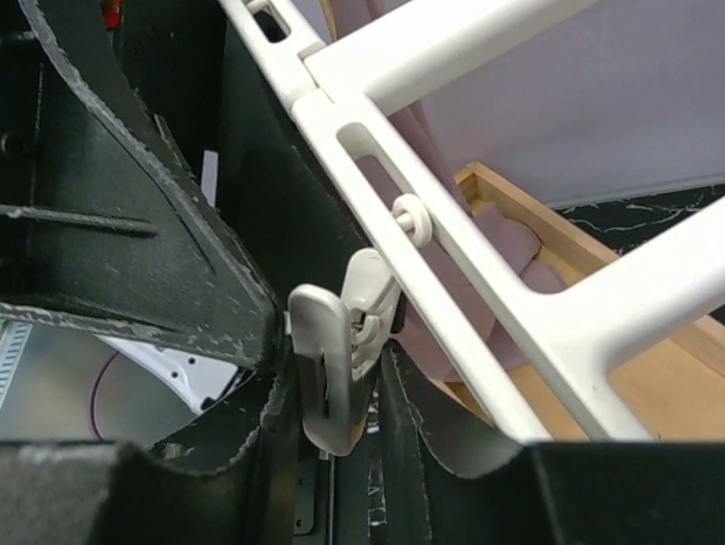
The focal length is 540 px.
Input: Is the separation between the point at column 36, row 26 and the camera under 230mm? (yes/no)
Output: Yes.
Input: Depth check: is the point at column 545, row 530 in front of the point at column 698, row 136 from the camera's point of view? (yes/no)
Output: Yes.
Input: distance from camera to the point at column 571, row 180 in millimeters? No need to be exact.
Output: 665mm.
Input: Tell me how far into the scene the point at column 114, row 307 sits, measured from the camera. (in millimeters) No need to be exact.
Output: 116mm.
Input: For the point at column 469, row 7 and the point at column 141, row 401, whose distance to the camera is larger?
Output: The point at column 141, row 401.
